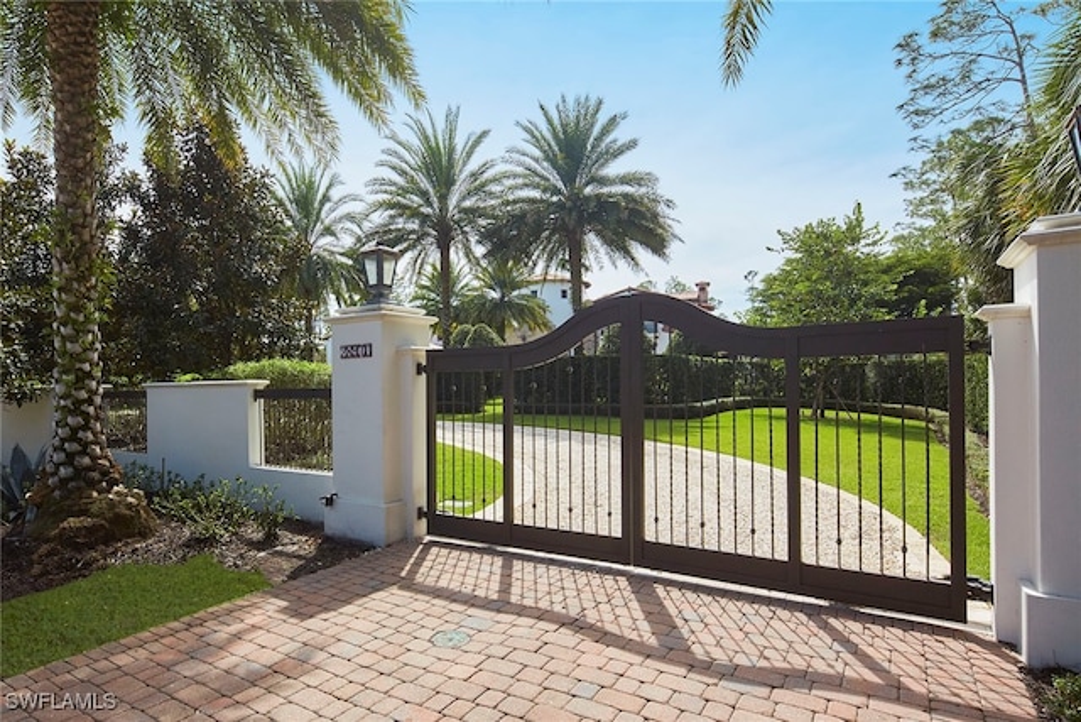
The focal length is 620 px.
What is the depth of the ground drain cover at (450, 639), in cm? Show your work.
Endpoints: (430, 638), (470, 638)
Actual span ~ 27.6 cm
Span in the image = 470 - 430 = 40 px
Depth = focal length * actual span / span in the image = 620 * 27.6 / 40 = 427.8 cm
